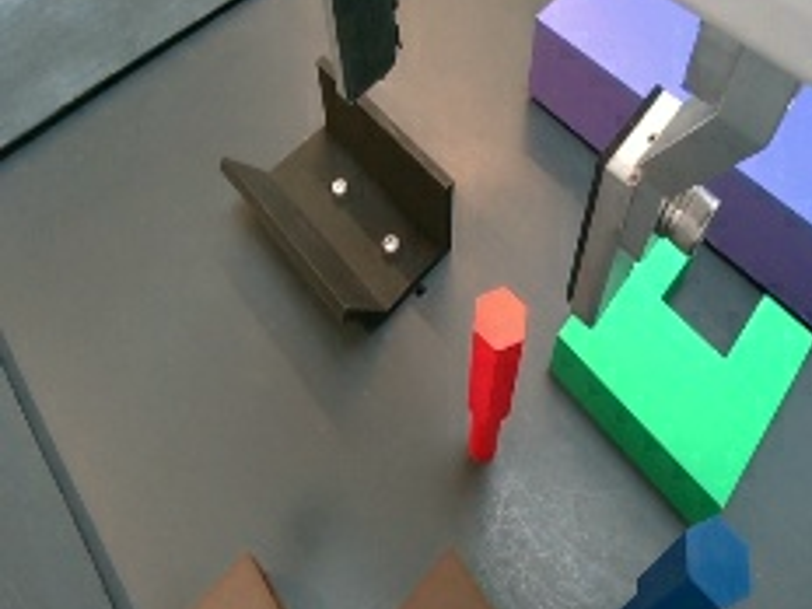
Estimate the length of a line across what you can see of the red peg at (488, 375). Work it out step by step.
True span ≈ 1.9 cm
Endpoints: (471, 374), (516, 377)
Span in pixels = √((516 − 471)² + (377 − 374)²) = 45 px
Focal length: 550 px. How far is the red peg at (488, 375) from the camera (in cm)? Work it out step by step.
Depth = focal length × true span ÷ span in pixels = 550 × 1.9 ÷ 45 = 23.2 cm
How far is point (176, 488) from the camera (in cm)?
28.7
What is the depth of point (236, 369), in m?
0.317
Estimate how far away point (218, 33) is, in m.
0.448
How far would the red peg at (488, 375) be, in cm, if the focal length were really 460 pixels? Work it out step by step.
Depth = focal length × true span ÷ span in pixels = 460 × 1.9 ÷ 45 = 19.4 cm
